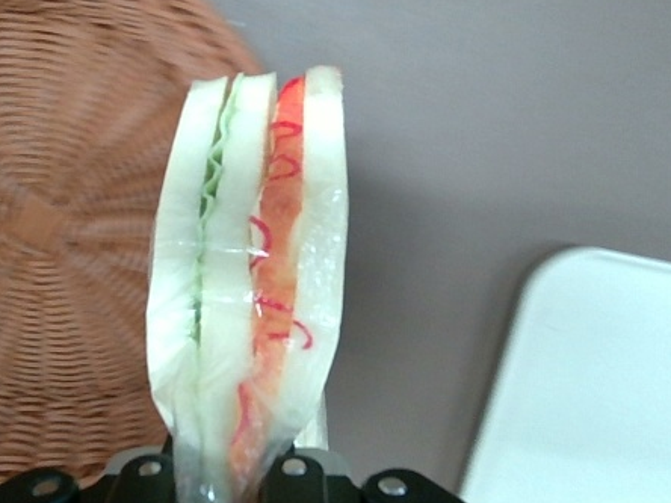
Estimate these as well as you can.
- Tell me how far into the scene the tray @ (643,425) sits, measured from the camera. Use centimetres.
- 36 centimetres
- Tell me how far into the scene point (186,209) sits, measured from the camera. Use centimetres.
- 14 centimetres
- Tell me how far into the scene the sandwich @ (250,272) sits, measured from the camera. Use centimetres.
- 14 centimetres
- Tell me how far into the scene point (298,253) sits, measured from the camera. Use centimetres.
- 14 centimetres
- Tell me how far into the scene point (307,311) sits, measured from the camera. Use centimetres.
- 14 centimetres
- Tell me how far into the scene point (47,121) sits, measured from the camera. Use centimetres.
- 29 centimetres
